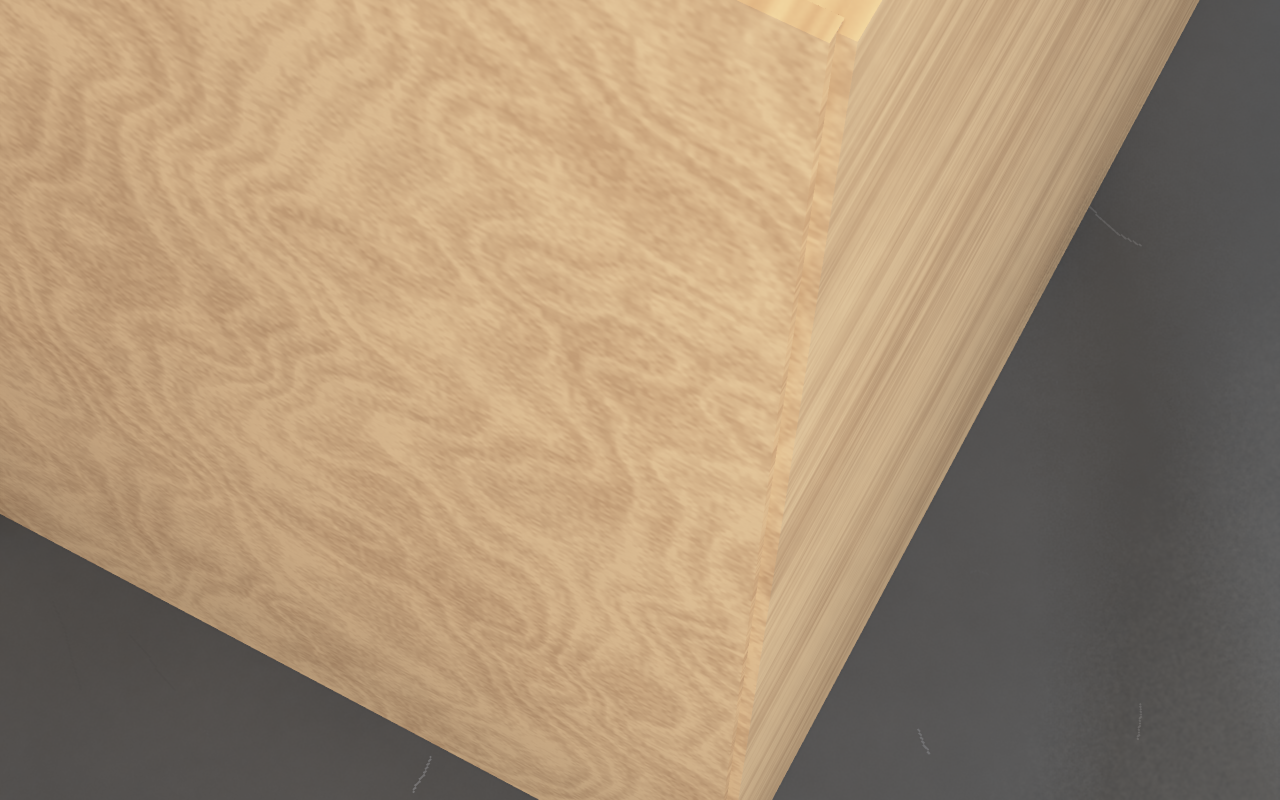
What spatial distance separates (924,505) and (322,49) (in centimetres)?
46.2

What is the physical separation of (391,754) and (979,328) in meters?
0.246

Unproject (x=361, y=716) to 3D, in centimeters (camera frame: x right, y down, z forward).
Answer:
(-9.2, 10.4, 92.1)

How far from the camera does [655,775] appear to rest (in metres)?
0.815

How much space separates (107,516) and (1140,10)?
1.164 ft

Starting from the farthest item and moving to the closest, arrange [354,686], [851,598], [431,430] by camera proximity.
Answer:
1. [354,686]
2. [851,598]
3. [431,430]

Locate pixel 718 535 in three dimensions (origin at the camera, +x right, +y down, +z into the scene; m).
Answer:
(0.017, 0.030, 0.621)

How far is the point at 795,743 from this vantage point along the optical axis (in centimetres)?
89.5

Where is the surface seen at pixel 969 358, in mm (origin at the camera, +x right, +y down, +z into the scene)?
(99, -12, 838)

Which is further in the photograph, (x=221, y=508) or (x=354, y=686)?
(x=354, y=686)

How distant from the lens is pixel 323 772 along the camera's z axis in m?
0.913

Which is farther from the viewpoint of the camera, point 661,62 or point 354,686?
point 354,686

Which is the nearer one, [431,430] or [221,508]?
[431,430]

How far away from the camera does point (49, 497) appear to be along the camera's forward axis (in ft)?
2.936

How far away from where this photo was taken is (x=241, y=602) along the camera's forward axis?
88.6 centimetres

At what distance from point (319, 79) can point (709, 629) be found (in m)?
0.209

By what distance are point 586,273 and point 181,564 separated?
0.380 metres

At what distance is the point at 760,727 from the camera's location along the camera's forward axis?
2.511 ft

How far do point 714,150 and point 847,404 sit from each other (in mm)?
156

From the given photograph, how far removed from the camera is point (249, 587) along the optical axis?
0.865 meters

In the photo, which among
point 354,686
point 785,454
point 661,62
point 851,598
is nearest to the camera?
point 661,62

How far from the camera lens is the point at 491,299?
1.873ft

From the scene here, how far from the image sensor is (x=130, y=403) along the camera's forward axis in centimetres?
76.1
